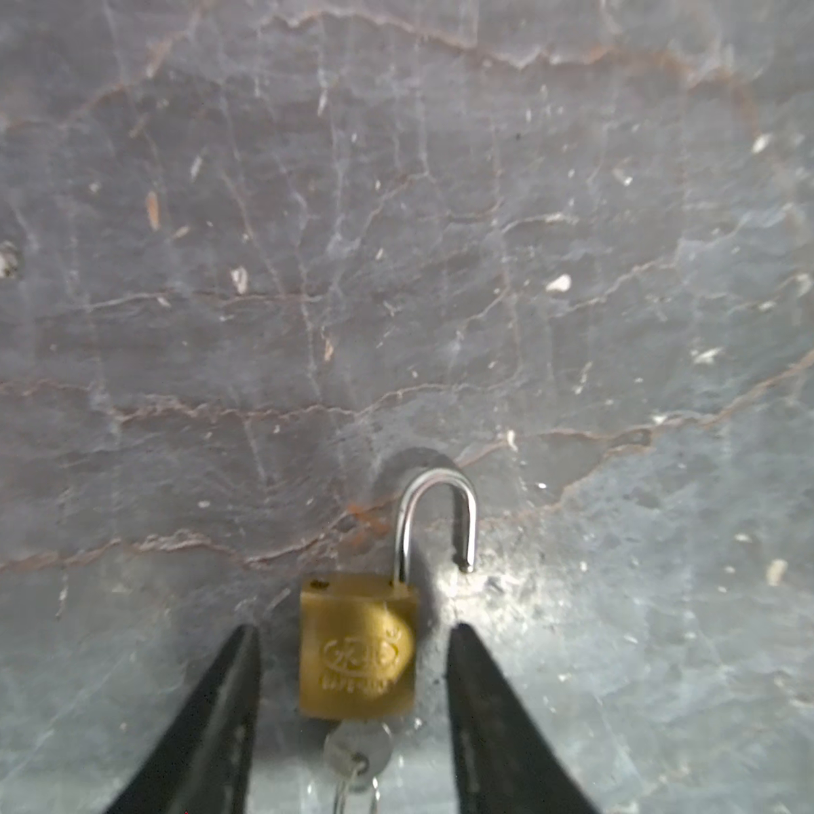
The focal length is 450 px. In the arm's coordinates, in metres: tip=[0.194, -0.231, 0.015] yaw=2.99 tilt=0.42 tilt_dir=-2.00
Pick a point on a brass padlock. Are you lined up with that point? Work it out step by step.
Brass padlock: at (354, 655)
Spot straight below the gripper: (344, 656)
Offset right in the image ≈ 0.002 m
Offset up in the image ≈ 0.001 m
Image right, in the arm's axes = (cos(yaw), sin(yaw)) = (cos(2.99), sin(2.99)) = (-0.989, 0.151)
Image up, in the arm's axes = (-sin(yaw), cos(yaw)) = (-0.151, -0.989)
Move = offset right * image right + offset up * image up = 0.002 * (-0.989, 0.151) + 0.001 * (-0.151, -0.989) = (-0.002, -0.001) m
Target = tip + move = (0.194, -0.231) + (-0.002, -0.001) = (0.192, -0.232) m
Distance to move = sqrt((-0.002)^2 + (-0.001)^2) = 0.002 m
Lined up (within 0.02 m)? 0.002 < 0.02, so yes
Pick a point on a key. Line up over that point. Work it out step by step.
Key: at (357, 750)
Spot straight below the gripper: (344, 656)
Offset right in the image ≈ 0.004 m
Offset up in the image ≈ -0.027 m
Image right, in the arm's axes = (cos(yaw), sin(yaw)) = (cos(2.99), sin(2.99)) = (-0.989, 0.151)
Image up, in the arm's axes = (-sin(yaw), cos(yaw)) = (-0.151, -0.989)
Move = offset right * image right + offset up * image up = 0.004 * (-0.989, 0.151) + (-0.027) * (-0.151, -0.989) = (0.000, 0.027) m
Target = tip + move = (0.194, -0.231) + (0.000, 0.027) = (0.194, -0.204) m
Distance to move = sqrt(0.000^2 + 0.027^2) = 0.027 m
Lined up before moving (within 0.02 m)? 0.027 >= 0.02, so no
